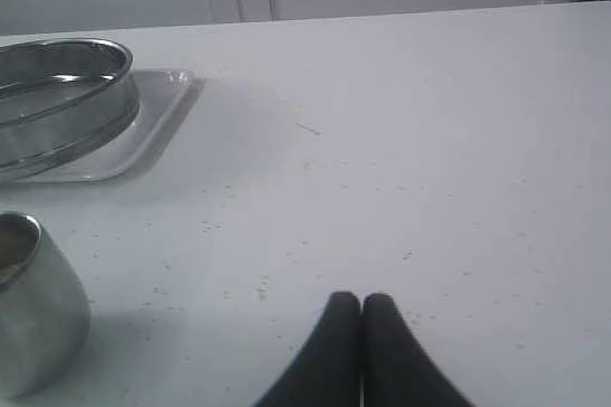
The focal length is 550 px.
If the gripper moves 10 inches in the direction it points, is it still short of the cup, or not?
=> No
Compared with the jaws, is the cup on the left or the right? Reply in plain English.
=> My answer: left.
